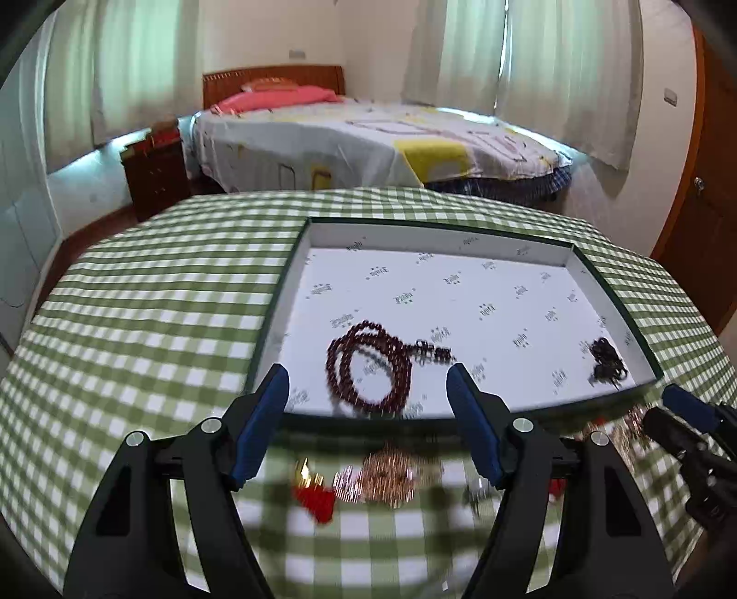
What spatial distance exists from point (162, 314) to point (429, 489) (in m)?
0.259

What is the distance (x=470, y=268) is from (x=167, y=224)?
43.3cm

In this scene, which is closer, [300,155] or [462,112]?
[300,155]

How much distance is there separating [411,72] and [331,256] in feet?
7.073

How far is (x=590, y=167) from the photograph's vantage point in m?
1.145

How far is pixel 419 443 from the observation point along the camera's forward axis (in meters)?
0.152

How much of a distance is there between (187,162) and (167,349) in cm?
219.6

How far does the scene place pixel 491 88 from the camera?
1.319m

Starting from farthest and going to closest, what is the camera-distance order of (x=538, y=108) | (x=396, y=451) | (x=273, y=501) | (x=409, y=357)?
(x=538, y=108)
(x=409, y=357)
(x=396, y=451)
(x=273, y=501)

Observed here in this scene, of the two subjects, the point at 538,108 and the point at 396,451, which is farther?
the point at 538,108

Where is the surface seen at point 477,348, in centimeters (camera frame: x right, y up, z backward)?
(8.5, -3.9, -20.9)

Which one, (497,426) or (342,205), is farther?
(342,205)

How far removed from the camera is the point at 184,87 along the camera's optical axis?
131.1 centimetres

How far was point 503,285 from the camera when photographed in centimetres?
27.1

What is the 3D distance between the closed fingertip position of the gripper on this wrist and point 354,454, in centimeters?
5.8

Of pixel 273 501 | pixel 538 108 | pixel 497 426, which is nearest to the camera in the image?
pixel 497 426

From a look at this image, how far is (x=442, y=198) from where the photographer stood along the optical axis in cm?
48.0

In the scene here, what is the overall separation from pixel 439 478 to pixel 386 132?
63.5 centimetres

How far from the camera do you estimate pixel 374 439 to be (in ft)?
0.501

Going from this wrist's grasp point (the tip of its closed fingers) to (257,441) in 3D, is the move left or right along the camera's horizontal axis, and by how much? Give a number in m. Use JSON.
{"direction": "left", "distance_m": 0.036}

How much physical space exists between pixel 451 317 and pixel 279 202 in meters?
0.298

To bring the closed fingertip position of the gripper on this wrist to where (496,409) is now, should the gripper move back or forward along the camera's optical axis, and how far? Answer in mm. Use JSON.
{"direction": "back", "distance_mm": 48}

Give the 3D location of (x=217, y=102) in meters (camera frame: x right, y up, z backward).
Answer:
(-1.188, 1.529, -1.596)

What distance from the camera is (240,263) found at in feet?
0.914

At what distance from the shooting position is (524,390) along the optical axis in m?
0.179

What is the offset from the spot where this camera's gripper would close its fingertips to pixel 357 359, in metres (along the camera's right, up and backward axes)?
(-0.008, -0.009, -0.066)

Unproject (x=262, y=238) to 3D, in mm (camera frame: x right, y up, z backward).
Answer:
(-127, 71, -319)
